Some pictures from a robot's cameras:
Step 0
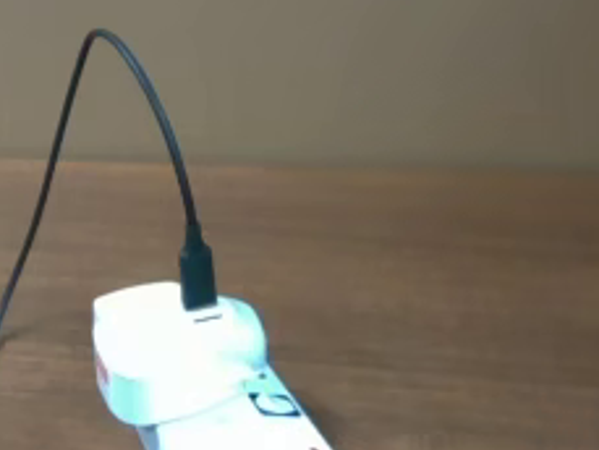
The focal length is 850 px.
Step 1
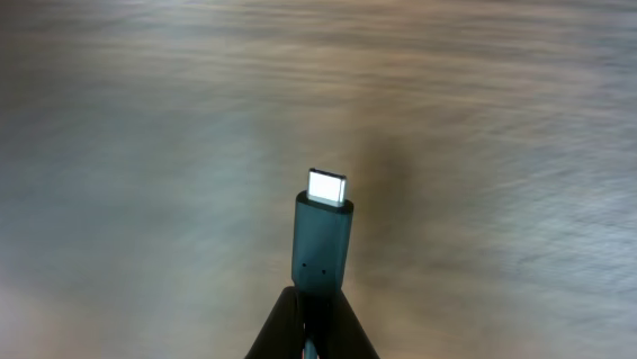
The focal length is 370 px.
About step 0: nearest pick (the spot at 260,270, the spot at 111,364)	The spot at 111,364.
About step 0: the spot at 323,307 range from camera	18.7 inches.
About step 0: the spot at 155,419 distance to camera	13.4 inches.
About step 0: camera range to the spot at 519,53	24.3 inches.
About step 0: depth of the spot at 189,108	24.7 inches.
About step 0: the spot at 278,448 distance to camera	13.3 inches.
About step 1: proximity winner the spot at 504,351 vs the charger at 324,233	The charger at 324,233.
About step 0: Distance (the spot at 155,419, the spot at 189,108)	13.1 inches.
